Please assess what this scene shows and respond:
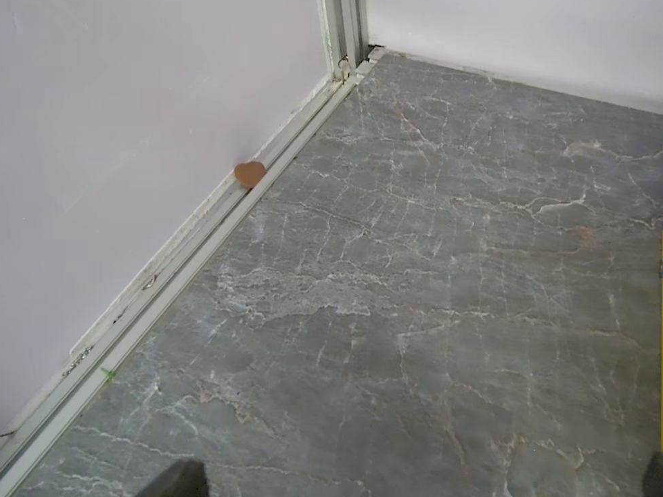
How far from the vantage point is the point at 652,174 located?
0.300 metres

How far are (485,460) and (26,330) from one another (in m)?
0.252

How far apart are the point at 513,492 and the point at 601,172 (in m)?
0.226

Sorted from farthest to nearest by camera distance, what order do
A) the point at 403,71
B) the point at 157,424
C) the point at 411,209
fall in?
the point at 403,71 → the point at 411,209 → the point at 157,424

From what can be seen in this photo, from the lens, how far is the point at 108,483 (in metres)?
0.239

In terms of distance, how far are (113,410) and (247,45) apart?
0.871ft

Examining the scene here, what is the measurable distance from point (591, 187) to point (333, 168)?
19.3cm

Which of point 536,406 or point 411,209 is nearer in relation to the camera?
point 536,406

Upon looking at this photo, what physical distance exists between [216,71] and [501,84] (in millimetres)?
243

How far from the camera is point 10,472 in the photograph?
0.831 ft

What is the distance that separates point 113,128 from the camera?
1.005 feet

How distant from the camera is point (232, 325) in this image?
0.281m

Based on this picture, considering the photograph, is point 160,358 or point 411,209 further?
point 411,209

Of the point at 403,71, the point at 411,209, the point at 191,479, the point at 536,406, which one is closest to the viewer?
the point at 191,479

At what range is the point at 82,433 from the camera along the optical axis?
25.7 cm

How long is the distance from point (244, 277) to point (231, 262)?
16mm

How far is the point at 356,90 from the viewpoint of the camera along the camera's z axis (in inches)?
16.29

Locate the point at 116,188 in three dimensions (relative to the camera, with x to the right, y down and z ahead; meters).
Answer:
(-0.131, -0.036, 0.316)

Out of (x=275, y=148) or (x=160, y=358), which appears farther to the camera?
(x=275, y=148)

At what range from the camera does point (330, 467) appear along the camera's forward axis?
22.3 cm

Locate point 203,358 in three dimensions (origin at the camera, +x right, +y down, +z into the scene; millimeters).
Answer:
(-67, 56, 271)

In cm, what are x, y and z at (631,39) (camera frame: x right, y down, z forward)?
(26.1, -17.2, 35.0)

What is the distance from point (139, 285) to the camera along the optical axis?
0.344 meters
